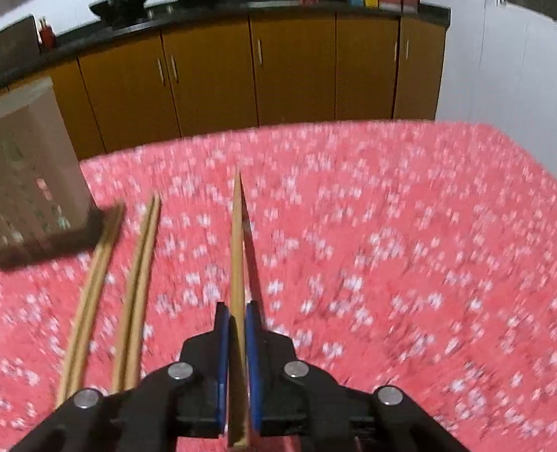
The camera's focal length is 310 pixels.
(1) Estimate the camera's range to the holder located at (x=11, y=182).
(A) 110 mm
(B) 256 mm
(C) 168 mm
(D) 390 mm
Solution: C
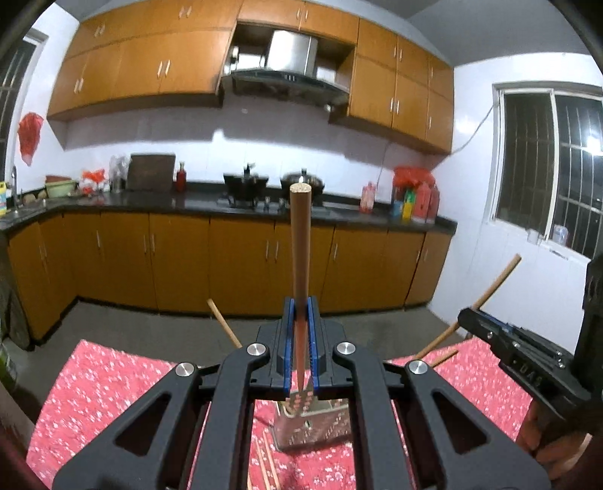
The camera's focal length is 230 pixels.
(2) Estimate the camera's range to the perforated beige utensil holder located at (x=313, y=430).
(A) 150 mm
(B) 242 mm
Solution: B
